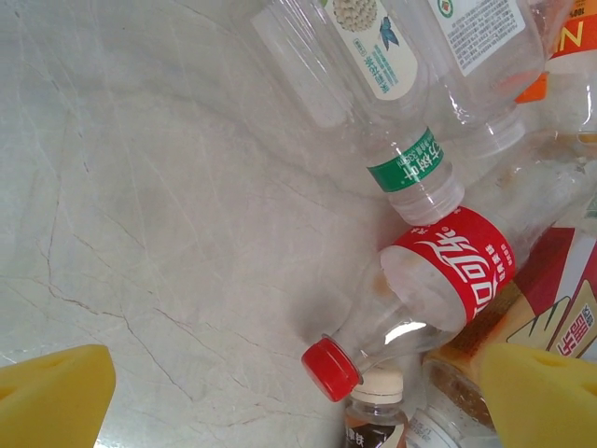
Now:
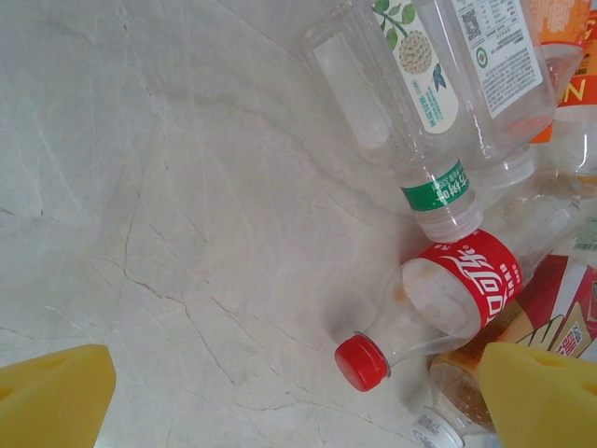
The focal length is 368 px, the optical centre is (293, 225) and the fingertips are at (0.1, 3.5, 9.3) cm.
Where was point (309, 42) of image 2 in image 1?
[242, 12]
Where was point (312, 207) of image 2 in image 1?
[267, 198]
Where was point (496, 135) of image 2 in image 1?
[472, 96]
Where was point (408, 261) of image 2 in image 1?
[382, 250]
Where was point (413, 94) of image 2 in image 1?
[357, 56]
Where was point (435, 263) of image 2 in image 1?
[410, 250]
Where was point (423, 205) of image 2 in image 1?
[393, 185]
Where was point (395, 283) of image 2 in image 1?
[374, 274]
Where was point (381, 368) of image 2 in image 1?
[350, 375]
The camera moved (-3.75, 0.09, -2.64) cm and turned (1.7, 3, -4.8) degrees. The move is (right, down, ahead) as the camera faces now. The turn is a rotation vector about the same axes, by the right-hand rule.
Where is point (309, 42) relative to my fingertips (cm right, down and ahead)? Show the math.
Same point in image 1: (242, 12)
Lens distortion: small
Corrected for the turn = (242, 12) rotated by (-1.7, -3, 4.8) degrees = (241, 21)
Shift in x = 241 - 309 = -68 px
Pixels from centre = 241 - 293 = -52 px
Depth = (focal length · move right - pixels from centre · move ahead) / shift = (368 · (-3.75) - (-52) · (-2.64)) / (-68) = (-1380 - 137.28) / (-68) = -1517.28 / (-68) = 22.3 cm
Right of the camera = (x - centre x) · depth / focal length = (309 - 293) · 22.3 / 368 = 1.0 cm
Down from the camera = (y - centre y) · depth / focal length = (42 - 225) · 22.3 / 368 = -11.1 cm
Offset = (right, down, depth) - fingertips = (1.0, -11.1, 22.3) - (0.1, 3.5, 9.3) = (0.9, -14.6, 13.0) cm
Would the fingertips close on that exact spot? no
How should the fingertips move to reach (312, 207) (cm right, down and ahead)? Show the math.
Same point in image 1: (267, 198)
Lens distortion: small
Corrected for the turn = (267, 198) rotated by (-1.7, -3, 4.8) degrees = (250, 206)
Shift in x = 250 - 312 = -62 px
Pixels from centre = 250 - 293 = -43 px
Depth = (focal length · move right - pixels from centre · move ahead) / shift = (368 · (-3.75) - (-43) · (-2.64)) / (-62) = (-1380 - 113.52) / (-62) = -1493.52 / (-62) = 24.1 cm
Right of the camera = (x - centre x) · depth / focal length = (312 - 293) · 24.1 / 368 = 1.2 cm
Down from the camera = (y - centre y) · depth / focal length = (207 - 225) · 24.1 / 368 = -1.2 cm
Offset = (right, down, depth) - fingertips = (1.2, -1.2, 24.1) - (0.1, 3.5, 9.3) = (1.1, -4.7, 14.8) cm
Would the fingertips close on that exact spot? no
